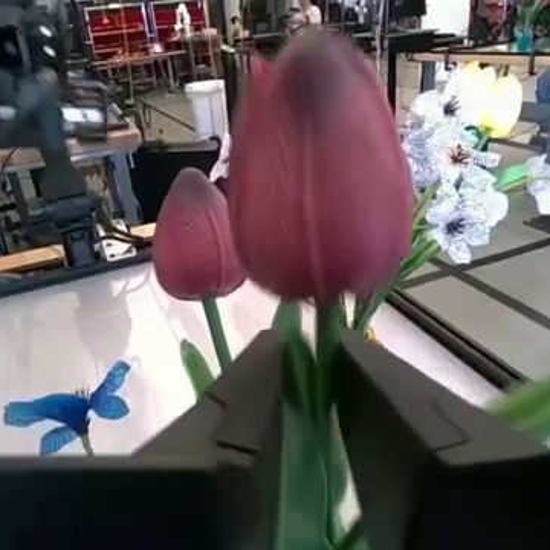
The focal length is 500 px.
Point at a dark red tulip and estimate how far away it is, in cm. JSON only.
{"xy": [320, 173], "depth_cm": 8.5}
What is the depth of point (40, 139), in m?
0.493
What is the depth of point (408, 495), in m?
0.065
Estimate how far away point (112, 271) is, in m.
0.860
